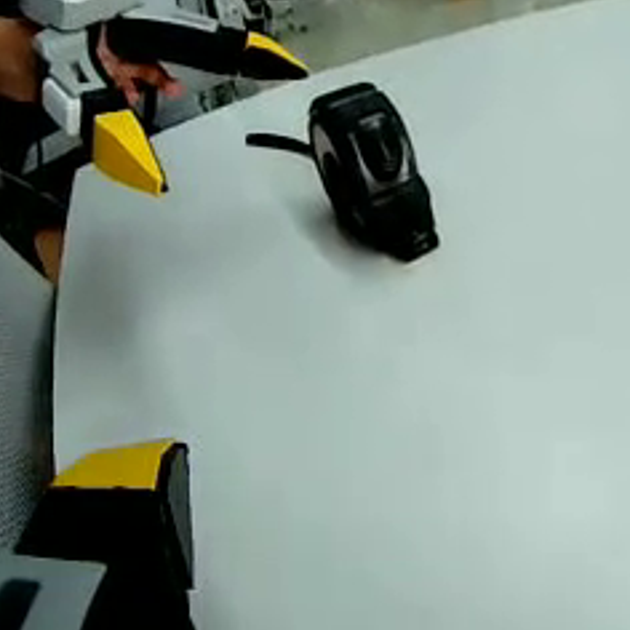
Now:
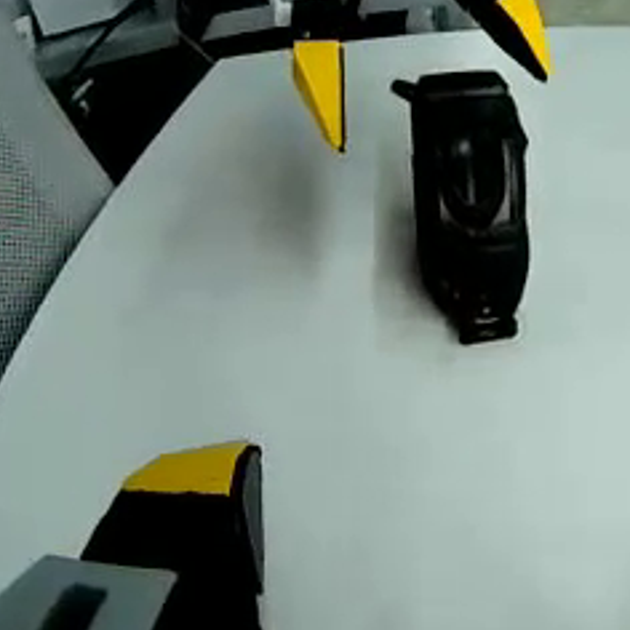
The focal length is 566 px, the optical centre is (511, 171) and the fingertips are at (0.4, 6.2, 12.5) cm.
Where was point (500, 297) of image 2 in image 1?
[420, 222]
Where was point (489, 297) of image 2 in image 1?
[413, 224]
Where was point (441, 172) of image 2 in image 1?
[361, 146]
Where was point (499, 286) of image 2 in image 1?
[417, 215]
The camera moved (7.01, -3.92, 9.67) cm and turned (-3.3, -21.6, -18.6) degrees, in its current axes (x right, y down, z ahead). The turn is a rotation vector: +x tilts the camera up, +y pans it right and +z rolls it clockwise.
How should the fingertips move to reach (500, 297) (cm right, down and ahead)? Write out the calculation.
Match in image 1: (420, 222)
Lens distortion: small
Corrected for the turn = (420, 222) rotated by (3.3, 21.6, 18.6) degrees = (626, 193)
Parallax in x = 626 - 500 = 126 px
Pixels from centre = 626 - 511 = 115 px
Depth = (focal length * move right - pixels from centre * move ahead) / parallax = (566 * 7.01 - 115 * 9.67) / 126 = (3967.66 - 1112.05) / 126 = 2855.61 / 126 = 22.7 cm
Right of the camera: about -0.4 cm
Down from the camera: about 5.2 cm
Offset = (right, down, depth) - fingertips = (-0.4, 5.2, 22.7) - (0.4, 6.2, 12.5) = (-0.8, -1.0, 10.2) cm
Between the fingers? no
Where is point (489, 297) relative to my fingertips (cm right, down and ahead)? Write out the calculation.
Match in image 1: (413, 224)
Lens distortion: small
Corrected for the turn = (413, 224) rotated by (3.3, 21.6, 18.6) degrees = (619, 192)
Parallax in x = 619 - 489 = 130 px
Pixels from centre = 619 - 511 = 108 px
Depth = (focal length * move right - pixels from centre * move ahead) / parallax = (566 * 7.01 - 108 * 9.67) / 130 = (3967.66 - 1044.36) / 130 = 2923.3 / 130 = 22.5 cm
Right of the camera = (x - centre x) * depth / focal length = (489 - 511) * 22.5 / 566 = -0.9 cm
Down from the camera = (y - centre y) * depth / focal length = (297 - 171) * 22.5 / 566 = 5.0 cm
Offset = (right, down, depth) - fingertips = (-0.9, 5.0, 22.5) - (0.4, 6.2, 12.5) = (-1.3, -1.2, 10.0) cm
Between the fingers? no
